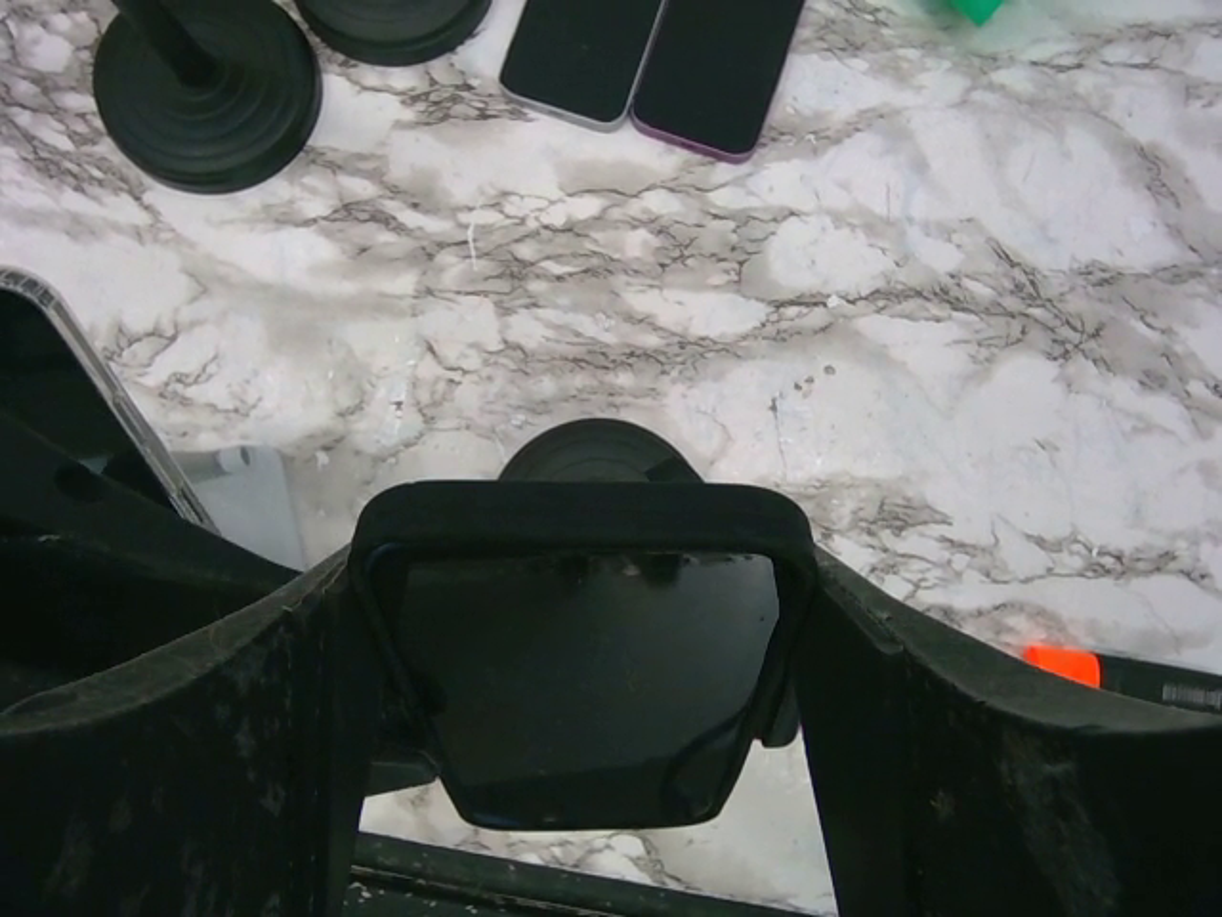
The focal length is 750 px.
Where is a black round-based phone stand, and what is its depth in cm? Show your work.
Pixel: (388, 33)
Opposite edges: (316, 33), (472, 33)
Size in pixels = 472 - 316 = 156 px
Real size ≈ 8.2 cm
Depth = focal length · real size / size in pixels = 750 · 8.2 / 156 = 39.4 cm
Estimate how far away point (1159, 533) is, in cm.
39.3
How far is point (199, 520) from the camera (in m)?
0.281
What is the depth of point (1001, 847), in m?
0.062
